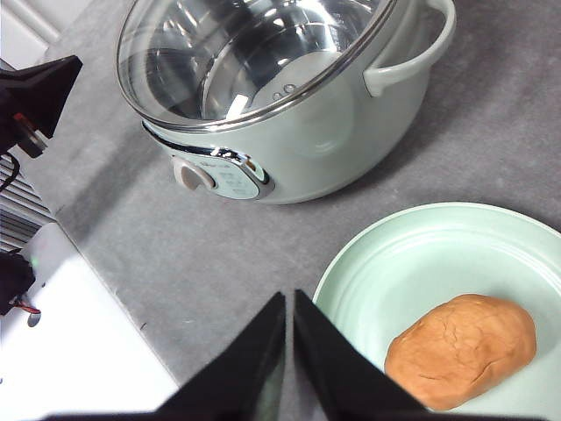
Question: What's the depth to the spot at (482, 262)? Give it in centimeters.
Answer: 28.5

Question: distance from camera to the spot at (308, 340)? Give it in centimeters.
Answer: 9.2

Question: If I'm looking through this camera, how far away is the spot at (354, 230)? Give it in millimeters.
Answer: 339

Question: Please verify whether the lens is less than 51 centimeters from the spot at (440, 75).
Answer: Yes.

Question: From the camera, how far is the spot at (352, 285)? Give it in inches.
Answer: 12.1

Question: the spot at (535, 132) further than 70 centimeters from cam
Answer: No.

